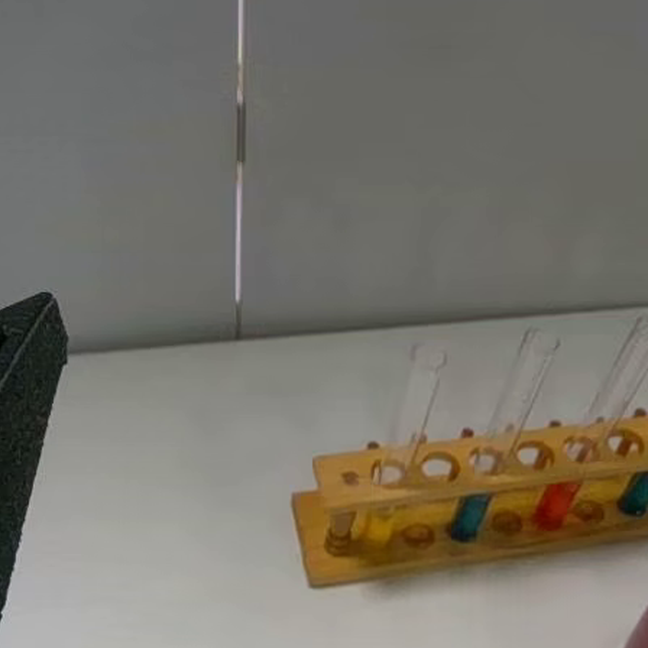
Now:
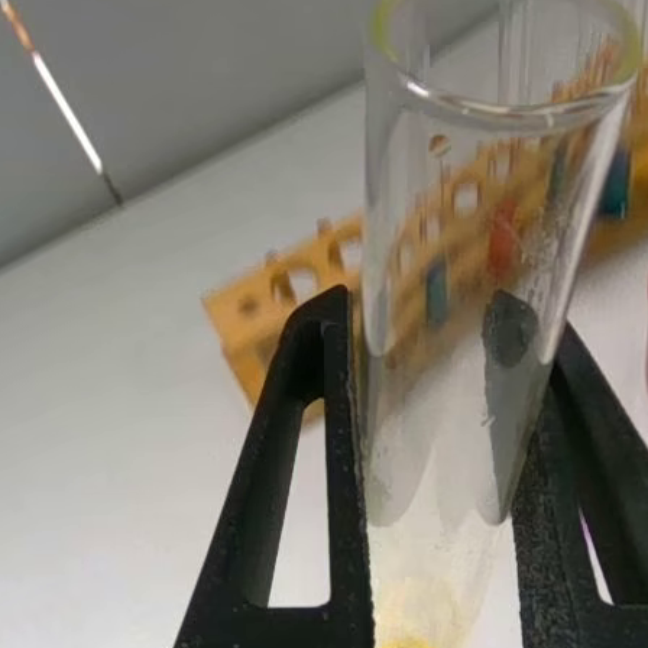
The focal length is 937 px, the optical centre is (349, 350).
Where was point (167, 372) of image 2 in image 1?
[238, 493]
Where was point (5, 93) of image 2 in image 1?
[204, 225]
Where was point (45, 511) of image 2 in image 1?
[102, 568]
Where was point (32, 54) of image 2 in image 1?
[239, 206]
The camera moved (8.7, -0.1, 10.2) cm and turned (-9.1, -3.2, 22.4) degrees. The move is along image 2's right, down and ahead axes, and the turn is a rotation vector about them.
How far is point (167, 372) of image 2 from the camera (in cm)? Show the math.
Match in image 1: (238, 493)
Lens distortion: small
Without the rotation = (238, 493) rotated by (9.1, 3.2, -22.4) degrees = (324, 367)
Disparity in x = 324 - 167 = 157 px
Pixels from centre = 324 - 349 = -25 px
Depth = (focal length * move right - pixels from centre * move ahead) / disparity = (937 * 8.7 - (-25) * 10.2) / 157 = (8151.9 - (-255)) / 157 = 8406.9 / 157 = 53.5 cm
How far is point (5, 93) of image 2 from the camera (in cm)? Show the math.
Match in image 1: (204, 225)
Lens distortion: small
Without the rotation = (204, 225) rotated by (9.1, 3.2, -22.4) degrees = (186, 132)
Disparity in x = 186 - 5 = 181 px
Pixels from centre = 186 - 349 = -163 px
Depth = (focal length * move right - pixels from centre * move ahead) / disparity = (937 * 8.7 - (-163) * 10.2) / 181 = (8151.9 - (-1662.6)) / 181 = 9814.5 / 181 = 54.2 cm
